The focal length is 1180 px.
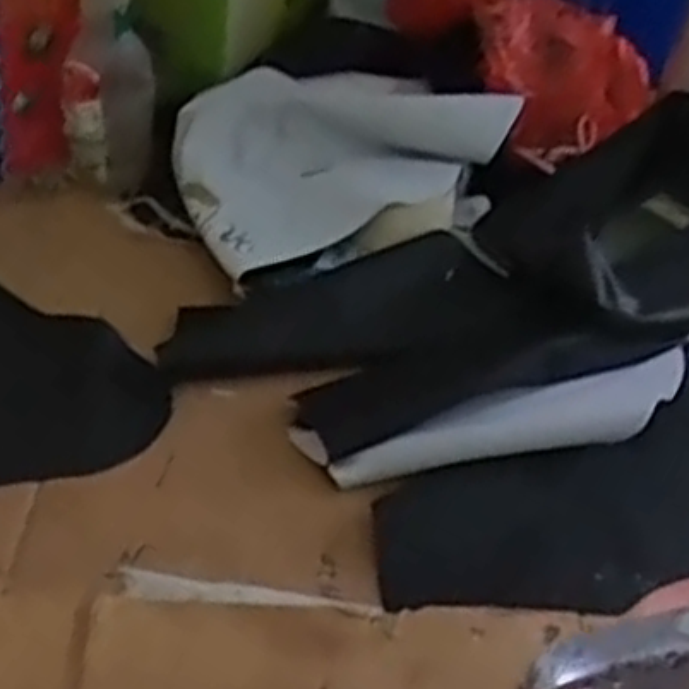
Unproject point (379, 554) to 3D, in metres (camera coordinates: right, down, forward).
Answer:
(0.020, 0.120, 0.686)

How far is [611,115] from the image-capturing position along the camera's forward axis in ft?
3.658

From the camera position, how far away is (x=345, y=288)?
0.861 metres

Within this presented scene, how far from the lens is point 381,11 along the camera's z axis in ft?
3.504

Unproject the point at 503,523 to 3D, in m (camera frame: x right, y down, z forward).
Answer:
(0.094, 0.107, 0.719)

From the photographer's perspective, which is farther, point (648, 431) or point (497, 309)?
point (497, 309)

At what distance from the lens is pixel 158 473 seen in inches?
28.41

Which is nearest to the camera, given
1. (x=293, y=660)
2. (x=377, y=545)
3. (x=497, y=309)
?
(x=293, y=660)

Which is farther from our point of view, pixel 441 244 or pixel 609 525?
pixel 441 244

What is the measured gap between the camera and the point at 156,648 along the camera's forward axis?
0.604m

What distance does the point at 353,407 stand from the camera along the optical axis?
79.1cm

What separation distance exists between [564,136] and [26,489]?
24.73 inches

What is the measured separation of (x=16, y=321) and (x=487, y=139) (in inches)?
15.99

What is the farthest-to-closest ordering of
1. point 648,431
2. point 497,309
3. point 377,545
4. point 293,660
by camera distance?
1. point 497,309
2. point 648,431
3. point 377,545
4. point 293,660

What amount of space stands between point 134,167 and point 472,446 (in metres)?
0.360

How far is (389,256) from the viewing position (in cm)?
87.8

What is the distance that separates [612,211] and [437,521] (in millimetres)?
385

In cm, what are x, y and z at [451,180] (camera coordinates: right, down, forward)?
(8.4, -13.0, 93.5)

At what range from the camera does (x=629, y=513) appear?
2.438 feet

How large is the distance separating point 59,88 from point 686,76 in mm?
573

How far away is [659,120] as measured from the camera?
0.956 m

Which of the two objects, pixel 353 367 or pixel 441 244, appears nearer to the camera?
pixel 353 367

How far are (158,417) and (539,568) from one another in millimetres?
249
